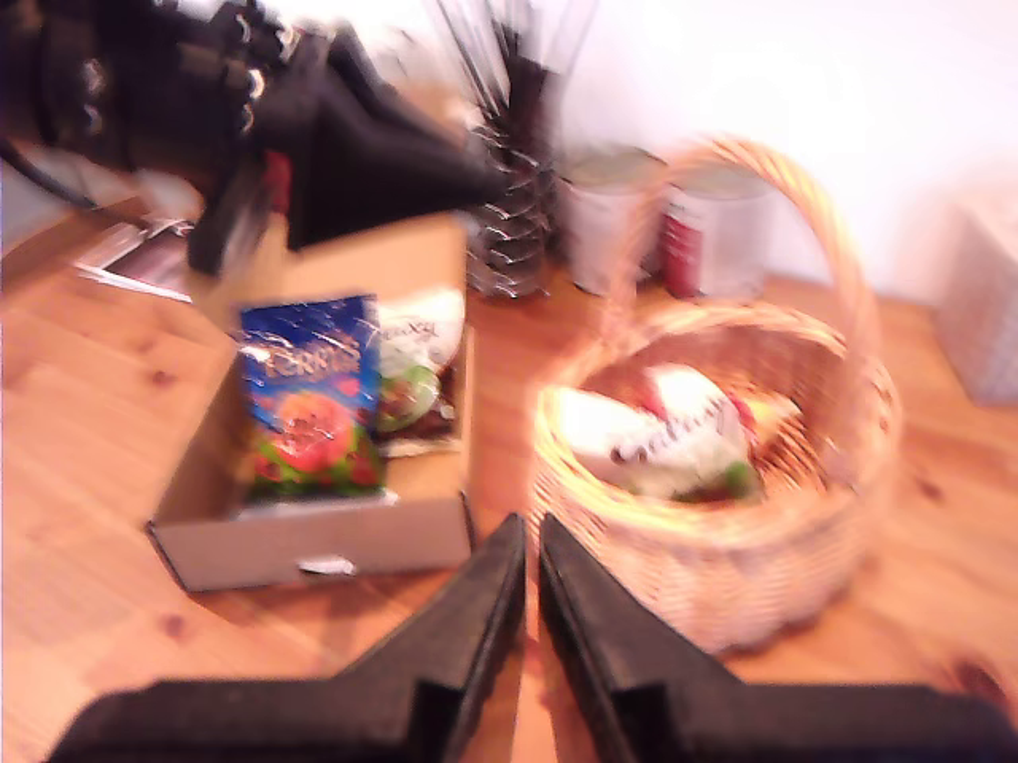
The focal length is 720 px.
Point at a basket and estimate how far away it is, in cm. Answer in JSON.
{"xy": [734, 571], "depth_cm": 34.6}
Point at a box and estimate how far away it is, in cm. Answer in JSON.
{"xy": [213, 544], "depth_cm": 44.8}
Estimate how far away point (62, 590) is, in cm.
49.3
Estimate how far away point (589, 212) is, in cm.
69.8
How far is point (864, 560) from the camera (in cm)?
46.0
